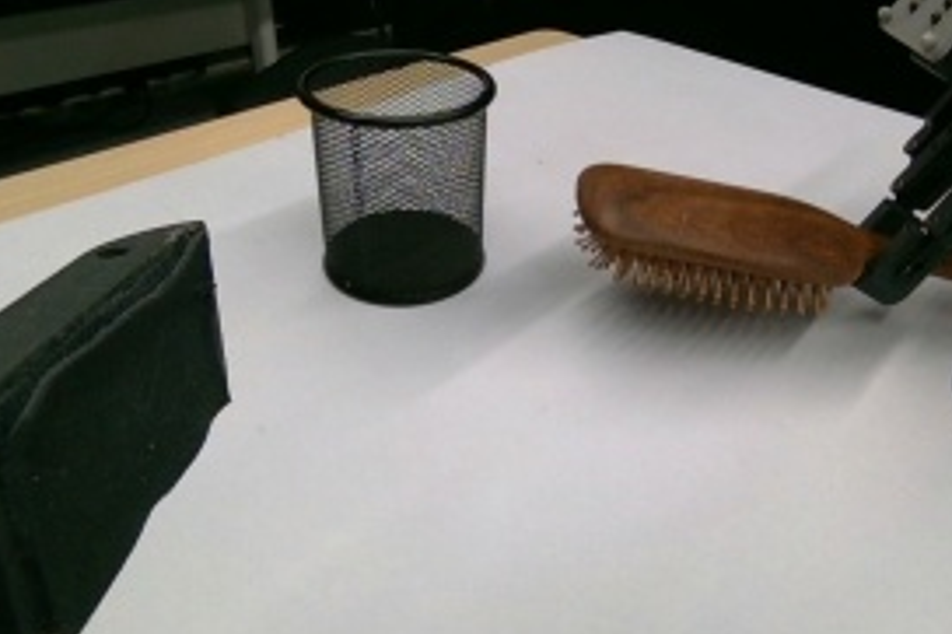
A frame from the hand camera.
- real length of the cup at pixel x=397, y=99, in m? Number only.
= 0.128
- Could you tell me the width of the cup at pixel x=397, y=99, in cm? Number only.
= 7.5
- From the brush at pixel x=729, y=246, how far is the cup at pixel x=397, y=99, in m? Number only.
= 0.182
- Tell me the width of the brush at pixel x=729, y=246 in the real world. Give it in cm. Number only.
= 5.7
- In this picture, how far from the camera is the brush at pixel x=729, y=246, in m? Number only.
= 0.335
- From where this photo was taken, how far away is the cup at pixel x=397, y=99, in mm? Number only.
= 388
